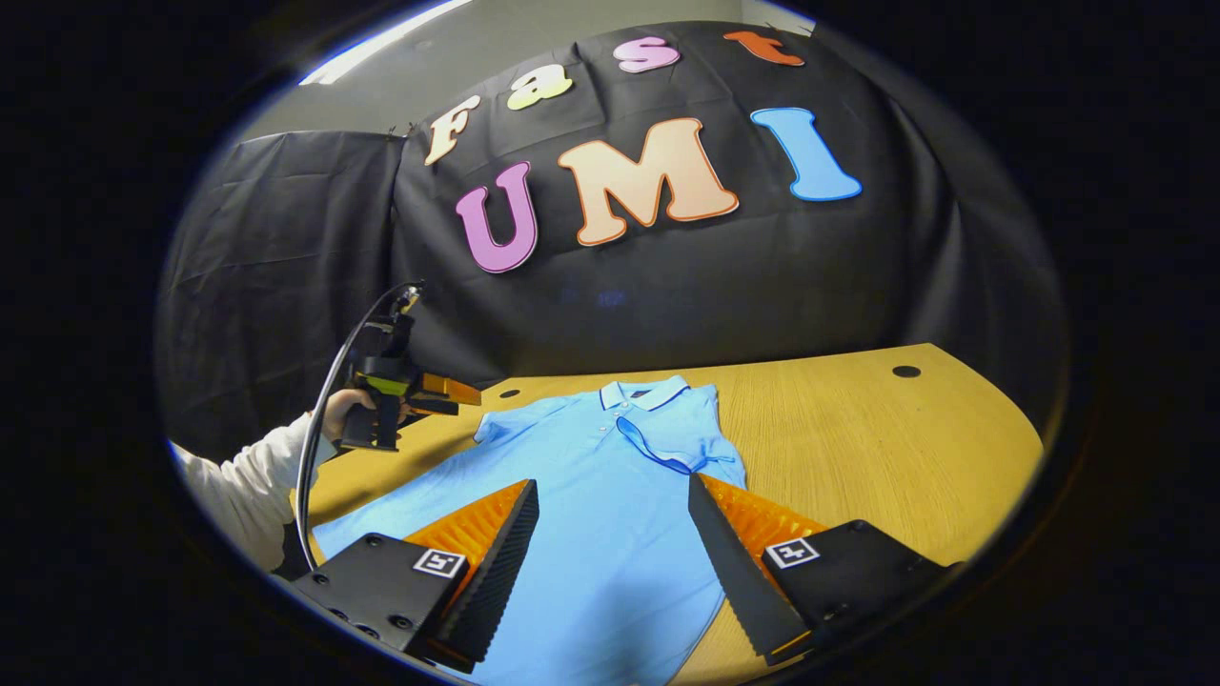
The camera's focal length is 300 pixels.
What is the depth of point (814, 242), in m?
0.469
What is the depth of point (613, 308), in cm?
68.5
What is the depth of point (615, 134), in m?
0.545
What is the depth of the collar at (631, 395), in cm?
54.4
